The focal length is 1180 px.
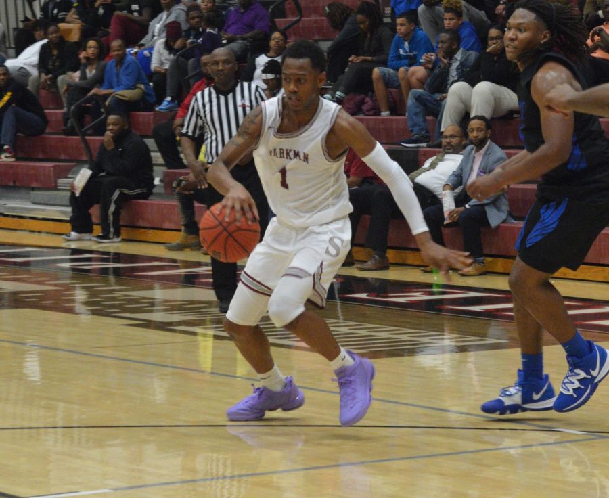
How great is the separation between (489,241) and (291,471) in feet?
23.9

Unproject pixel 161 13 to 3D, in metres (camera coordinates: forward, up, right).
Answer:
(18.06, 3.61, -2.19)

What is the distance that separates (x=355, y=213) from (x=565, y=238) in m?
6.99

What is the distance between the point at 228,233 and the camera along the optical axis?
5320 millimetres

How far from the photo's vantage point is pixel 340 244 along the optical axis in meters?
5.25

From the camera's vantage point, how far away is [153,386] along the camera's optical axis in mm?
6055

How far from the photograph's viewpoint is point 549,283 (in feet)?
17.0

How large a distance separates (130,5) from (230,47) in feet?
14.4

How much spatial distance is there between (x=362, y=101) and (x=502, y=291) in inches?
177

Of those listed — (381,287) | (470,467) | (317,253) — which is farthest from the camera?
(381,287)

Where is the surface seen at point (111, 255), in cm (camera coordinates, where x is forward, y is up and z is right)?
(1281, -7, -209)

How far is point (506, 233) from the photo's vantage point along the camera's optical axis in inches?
440

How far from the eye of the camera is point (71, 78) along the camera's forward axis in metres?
17.4

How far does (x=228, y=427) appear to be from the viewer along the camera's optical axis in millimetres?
5156

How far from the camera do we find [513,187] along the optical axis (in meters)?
11.6

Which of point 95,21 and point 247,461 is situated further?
point 95,21

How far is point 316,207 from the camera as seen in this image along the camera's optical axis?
5297 mm

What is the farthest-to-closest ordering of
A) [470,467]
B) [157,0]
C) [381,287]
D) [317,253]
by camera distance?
[157,0] > [381,287] > [317,253] > [470,467]

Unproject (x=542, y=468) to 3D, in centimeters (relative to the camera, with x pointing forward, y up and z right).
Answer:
(439, -82, 88)

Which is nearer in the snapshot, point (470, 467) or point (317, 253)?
point (470, 467)

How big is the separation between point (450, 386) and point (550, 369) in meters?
0.80

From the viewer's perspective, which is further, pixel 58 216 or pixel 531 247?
pixel 58 216

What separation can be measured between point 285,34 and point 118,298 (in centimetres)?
626
